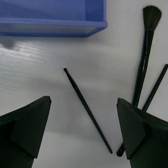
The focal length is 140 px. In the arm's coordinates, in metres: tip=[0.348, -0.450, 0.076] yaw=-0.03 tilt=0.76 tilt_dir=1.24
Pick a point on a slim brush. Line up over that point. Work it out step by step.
Slim brush: at (155, 88)
Where the gripper would land: (74, 90)
Error right in the picture ≈ 0.136 m
Error up in the picture ≈ -0.001 m
Picture right, in the arm's axes = (cos(yaw), sin(yaw)) = (cos(-0.03), sin(-0.03)) = (1.000, -0.030)
Picture up, in the arm's axes = (-sin(yaw), cos(yaw)) = (0.030, 1.000)
Move = error right · picture right + error up · picture up = 0.136 · (1.000, -0.030) + (-0.001) · (0.030, 1.000) = (0.136, -0.005) m
Target = tip + move = (0.348, -0.450) + (0.136, -0.005) = (0.484, -0.455) m
Length of the move = √(0.136² + (-0.005)²) = 0.136 m
Already lined up (within 0.02 m)? 0.136 ≥ 0.02, so no
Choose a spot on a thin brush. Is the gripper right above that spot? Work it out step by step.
Thin brush: at (87, 110)
Where the gripper would land: (74, 90)
Error right in the picture ≈ 0.020 m
Error up in the picture ≈ -0.031 m
Picture right, in the arm's axes = (cos(yaw), sin(yaw)) = (cos(-0.03), sin(-0.03)) = (1.000, -0.030)
Picture up, in the arm's axes = (-sin(yaw), cos(yaw)) = (0.030, 1.000)
Move = error right · picture right + error up · picture up = 0.020 · (1.000, -0.030) + (-0.031) · (0.030, 1.000) = (0.019, -0.032) m
Target = tip + move = (0.348, -0.450) + (0.019, -0.032) = (0.367, -0.482) m
Length of the move = √(0.019² + (-0.032)²) = 0.037 m
Lined up (within 0.02 m)? 0.037 ≥ 0.02, so no
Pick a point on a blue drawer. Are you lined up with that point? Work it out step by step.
Blue drawer: at (46, 24)
Where the gripper would land: (74, 90)
Error right in the picture ≈ -0.034 m
Error up in the picture ≈ 0.072 m
Picture right, in the arm's axes = (cos(yaw), sin(yaw)) = (cos(-0.03), sin(-0.03)) = (1.000, -0.030)
Picture up, in the arm's axes = (-sin(yaw), cos(yaw)) = (0.030, 1.000)
Move = error right · picture right + error up · picture up = -0.034 · (1.000, -0.030) + 0.072 · (0.030, 1.000) = (-0.032, 0.073) m
Target = tip + move = (0.348, -0.450) + (-0.032, 0.073) = (0.316, -0.377) m
Length of the move = √((-0.032)² + 0.073²) = 0.080 m
Lined up (within 0.02 m)? 0.080 ≥ 0.02, so no
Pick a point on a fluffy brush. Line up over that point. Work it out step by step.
Fluffy brush: at (144, 56)
Where the gripper would land: (74, 90)
Error right in the picture ≈ 0.108 m
Error up in the picture ≈ 0.050 m
Picture right, in the arm's axes = (cos(yaw), sin(yaw)) = (cos(-0.03), sin(-0.03)) = (1.000, -0.030)
Picture up, in the arm's axes = (-sin(yaw), cos(yaw)) = (0.030, 1.000)
Move = error right · picture right + error up · picture up = 0.108 · (1.000, -0.030) + 0.050 · (0.030, 1.000) = (0.110, 0.047) m
Target = tip + move = (0.348, -0.450) + (0.110, 0.047) = (0.458, -0.403) m
Length of the move = √(0.110² + 0.047²) = 0.120 m
Already lined up (within 0.02 m)? 0.120 ≥ 0.02, so no
